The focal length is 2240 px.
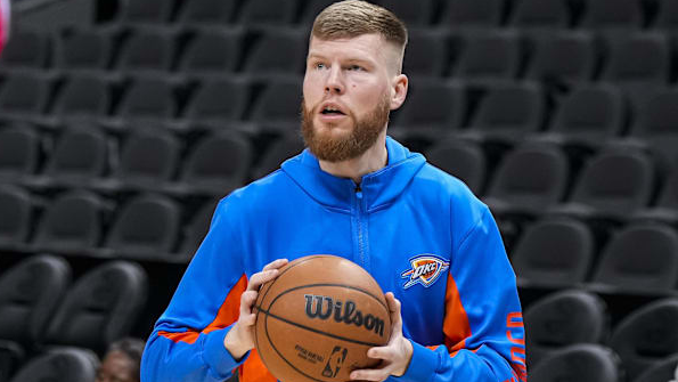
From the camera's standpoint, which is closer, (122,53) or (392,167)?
(392,167)

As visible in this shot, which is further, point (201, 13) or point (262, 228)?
point (201, 13)

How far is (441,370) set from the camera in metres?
3.76

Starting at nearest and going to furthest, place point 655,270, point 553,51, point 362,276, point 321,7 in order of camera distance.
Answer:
point 362,276 < point 655,270 < point 553,51 < point 321,7

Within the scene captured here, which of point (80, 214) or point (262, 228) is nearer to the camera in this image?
point (262, 228)

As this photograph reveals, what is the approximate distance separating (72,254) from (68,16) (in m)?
10.1

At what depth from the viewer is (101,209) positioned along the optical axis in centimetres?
1394

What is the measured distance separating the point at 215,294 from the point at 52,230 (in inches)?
385

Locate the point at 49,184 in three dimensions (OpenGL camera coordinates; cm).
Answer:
(-196, 5, -1520)

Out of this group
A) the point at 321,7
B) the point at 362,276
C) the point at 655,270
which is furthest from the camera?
the point at 321,7

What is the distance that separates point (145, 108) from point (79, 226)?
3.65 metres

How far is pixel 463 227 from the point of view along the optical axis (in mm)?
4120

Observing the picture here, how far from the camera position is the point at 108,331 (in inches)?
433

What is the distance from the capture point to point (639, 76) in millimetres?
16199

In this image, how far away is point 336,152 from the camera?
13.1 ft

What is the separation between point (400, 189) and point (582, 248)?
25.5 ft

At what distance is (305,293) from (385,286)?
423 mm

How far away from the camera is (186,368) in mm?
3874

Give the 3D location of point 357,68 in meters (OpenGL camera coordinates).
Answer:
(0.03, 0.22, -3.99)

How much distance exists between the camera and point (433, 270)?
13.2ft

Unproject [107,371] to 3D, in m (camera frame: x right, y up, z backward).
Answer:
(-0.89, -0.69, -8.62)

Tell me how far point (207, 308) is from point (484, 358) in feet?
1.76

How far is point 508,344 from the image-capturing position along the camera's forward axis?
13.2 feet
